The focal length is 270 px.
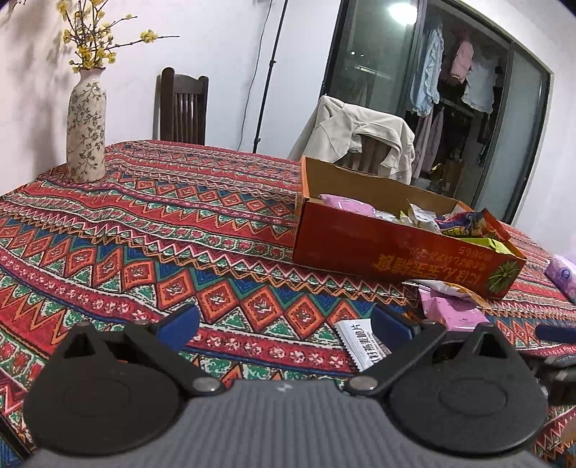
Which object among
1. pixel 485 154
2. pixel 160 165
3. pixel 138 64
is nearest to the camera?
pixel 160 165

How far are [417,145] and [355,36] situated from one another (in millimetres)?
1748

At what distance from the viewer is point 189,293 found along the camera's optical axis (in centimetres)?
20.5

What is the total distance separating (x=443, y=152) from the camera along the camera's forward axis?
3.220 metres

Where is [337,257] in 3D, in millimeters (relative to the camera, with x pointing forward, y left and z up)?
(268, -52, -19)

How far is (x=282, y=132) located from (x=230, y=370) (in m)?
1.842

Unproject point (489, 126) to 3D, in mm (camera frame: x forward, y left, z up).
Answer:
(2591, -2710, 1499)

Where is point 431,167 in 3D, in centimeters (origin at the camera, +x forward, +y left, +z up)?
(331.2, -205.0, 101.3)

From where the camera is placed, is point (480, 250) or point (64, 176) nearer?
point (480, 250)

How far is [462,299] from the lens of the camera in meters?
0.213

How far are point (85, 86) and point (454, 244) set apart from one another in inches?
21.61

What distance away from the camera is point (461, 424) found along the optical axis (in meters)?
0.037

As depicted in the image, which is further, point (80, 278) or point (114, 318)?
point (80, 278)

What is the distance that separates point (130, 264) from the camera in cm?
20.7

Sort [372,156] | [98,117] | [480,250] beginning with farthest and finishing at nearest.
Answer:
[372,156], [98,117], [480,250]

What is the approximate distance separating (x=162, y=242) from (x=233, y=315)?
0.122 meters

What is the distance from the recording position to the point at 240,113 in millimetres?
1564

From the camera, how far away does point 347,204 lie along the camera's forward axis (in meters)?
0.312

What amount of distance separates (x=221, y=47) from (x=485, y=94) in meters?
2.928

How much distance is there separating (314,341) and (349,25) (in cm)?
218.1

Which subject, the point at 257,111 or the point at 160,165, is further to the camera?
the point at 257,111

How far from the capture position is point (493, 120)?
7.643 ft

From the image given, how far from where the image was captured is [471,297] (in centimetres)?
21.2
